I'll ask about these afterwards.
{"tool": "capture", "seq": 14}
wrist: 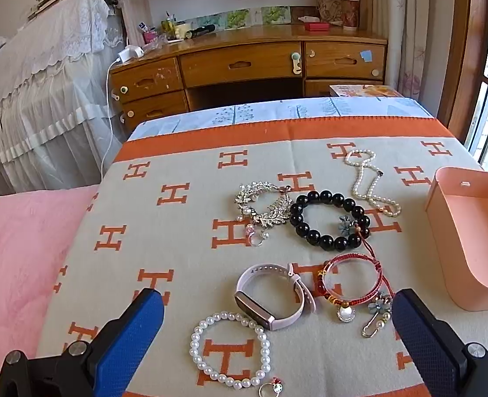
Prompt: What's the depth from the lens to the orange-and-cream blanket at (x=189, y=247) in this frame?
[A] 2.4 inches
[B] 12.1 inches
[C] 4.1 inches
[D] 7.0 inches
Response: B

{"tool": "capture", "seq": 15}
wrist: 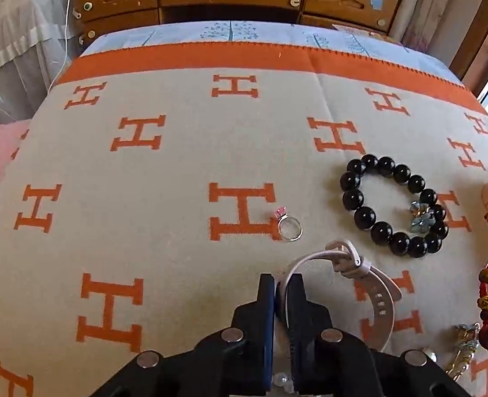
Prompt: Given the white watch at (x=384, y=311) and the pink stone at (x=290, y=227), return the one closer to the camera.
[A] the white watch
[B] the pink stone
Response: A

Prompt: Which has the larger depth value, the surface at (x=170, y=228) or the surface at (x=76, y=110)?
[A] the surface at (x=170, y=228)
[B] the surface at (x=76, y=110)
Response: B

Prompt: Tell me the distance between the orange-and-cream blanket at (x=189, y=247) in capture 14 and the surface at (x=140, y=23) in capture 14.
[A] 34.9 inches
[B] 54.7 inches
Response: B

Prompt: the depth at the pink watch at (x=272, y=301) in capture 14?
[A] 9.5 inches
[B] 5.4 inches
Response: A

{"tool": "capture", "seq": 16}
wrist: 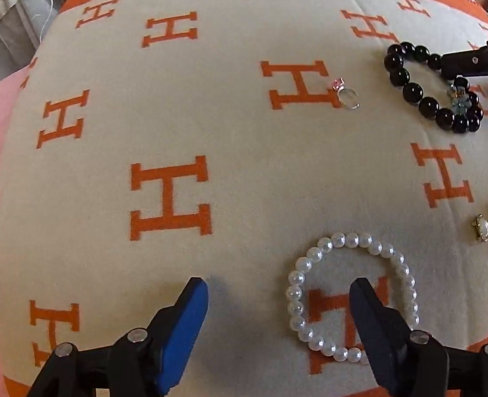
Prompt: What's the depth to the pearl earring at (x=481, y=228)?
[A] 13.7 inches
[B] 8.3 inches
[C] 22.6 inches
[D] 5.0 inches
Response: D

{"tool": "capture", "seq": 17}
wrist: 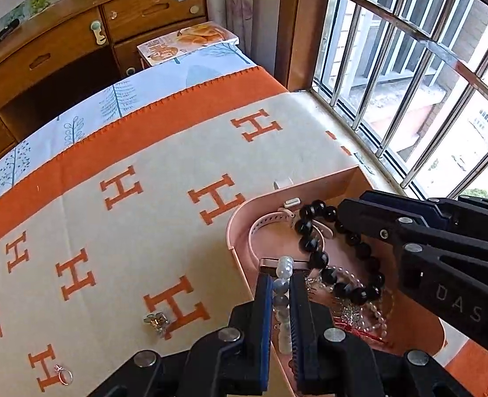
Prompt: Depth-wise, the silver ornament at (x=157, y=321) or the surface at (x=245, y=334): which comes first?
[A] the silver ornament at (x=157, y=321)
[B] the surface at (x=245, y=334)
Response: B

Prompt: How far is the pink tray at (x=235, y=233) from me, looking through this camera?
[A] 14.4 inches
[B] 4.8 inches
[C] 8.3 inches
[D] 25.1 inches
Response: C

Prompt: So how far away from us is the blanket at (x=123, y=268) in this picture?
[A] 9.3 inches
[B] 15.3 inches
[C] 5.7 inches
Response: A

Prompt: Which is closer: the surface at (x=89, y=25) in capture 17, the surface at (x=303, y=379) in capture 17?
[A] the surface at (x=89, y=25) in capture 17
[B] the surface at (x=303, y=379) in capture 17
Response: B

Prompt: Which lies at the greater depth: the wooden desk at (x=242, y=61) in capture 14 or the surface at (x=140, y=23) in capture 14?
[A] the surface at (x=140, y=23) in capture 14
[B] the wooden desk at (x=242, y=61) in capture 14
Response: A

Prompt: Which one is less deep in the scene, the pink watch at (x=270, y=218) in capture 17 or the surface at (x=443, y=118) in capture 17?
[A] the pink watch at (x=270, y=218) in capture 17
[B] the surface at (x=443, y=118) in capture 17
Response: A

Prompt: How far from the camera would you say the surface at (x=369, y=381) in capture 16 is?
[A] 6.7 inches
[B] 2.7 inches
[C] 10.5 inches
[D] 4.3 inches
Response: D

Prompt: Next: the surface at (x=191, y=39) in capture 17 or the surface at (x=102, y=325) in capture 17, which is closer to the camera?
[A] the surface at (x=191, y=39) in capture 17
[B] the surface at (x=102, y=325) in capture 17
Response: B

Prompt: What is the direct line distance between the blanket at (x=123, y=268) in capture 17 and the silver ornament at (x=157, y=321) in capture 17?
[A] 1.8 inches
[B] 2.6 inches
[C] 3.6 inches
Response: B

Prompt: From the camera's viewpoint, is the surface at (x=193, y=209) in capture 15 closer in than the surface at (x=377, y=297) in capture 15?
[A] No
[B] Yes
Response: A

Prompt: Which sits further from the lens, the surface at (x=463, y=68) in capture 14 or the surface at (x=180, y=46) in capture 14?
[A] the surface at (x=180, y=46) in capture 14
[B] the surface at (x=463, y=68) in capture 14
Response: A

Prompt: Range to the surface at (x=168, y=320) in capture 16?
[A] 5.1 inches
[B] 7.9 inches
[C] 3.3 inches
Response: C

